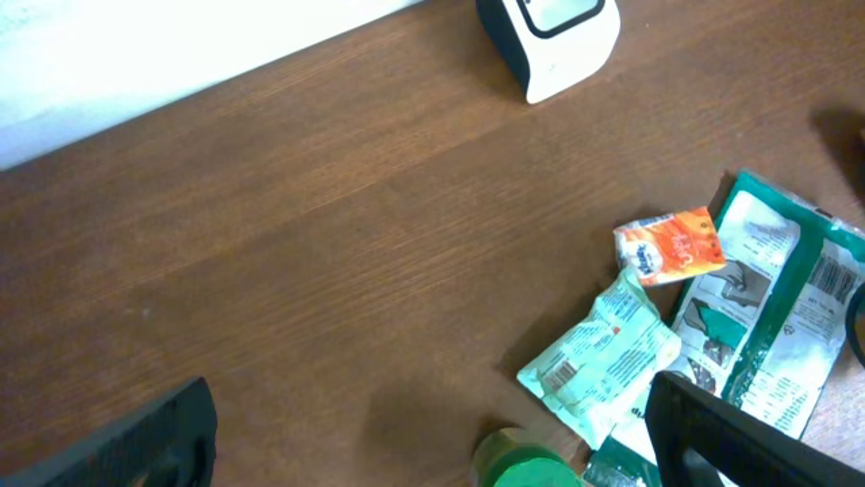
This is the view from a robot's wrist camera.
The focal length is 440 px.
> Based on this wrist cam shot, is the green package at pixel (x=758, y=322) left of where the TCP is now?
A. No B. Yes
A
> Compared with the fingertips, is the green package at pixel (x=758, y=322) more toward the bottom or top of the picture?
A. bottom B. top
B
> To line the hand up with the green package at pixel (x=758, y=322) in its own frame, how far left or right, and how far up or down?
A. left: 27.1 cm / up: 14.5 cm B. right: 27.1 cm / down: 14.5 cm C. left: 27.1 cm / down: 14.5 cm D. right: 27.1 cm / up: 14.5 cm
B
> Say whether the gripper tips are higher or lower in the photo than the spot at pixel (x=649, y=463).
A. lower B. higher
B
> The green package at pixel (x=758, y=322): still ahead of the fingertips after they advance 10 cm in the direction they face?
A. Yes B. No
A
